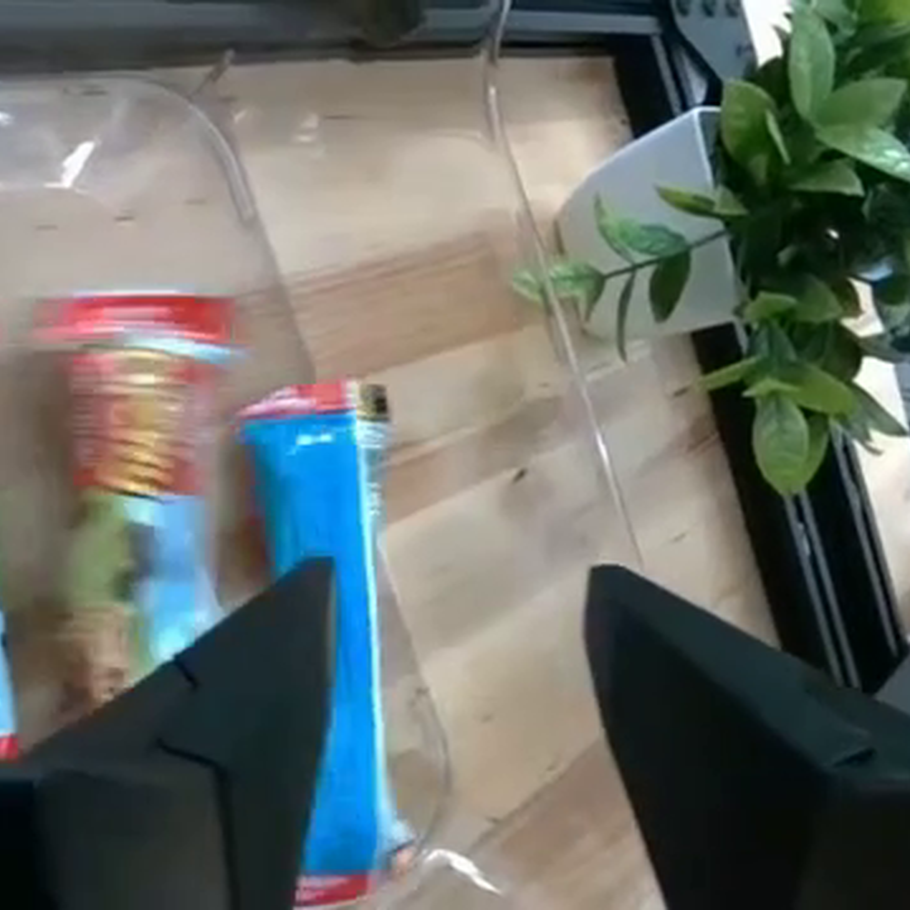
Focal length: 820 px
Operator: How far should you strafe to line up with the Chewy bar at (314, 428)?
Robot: left: 33 millimeters
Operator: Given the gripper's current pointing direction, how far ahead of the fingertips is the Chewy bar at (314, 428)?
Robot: 101 millimeters
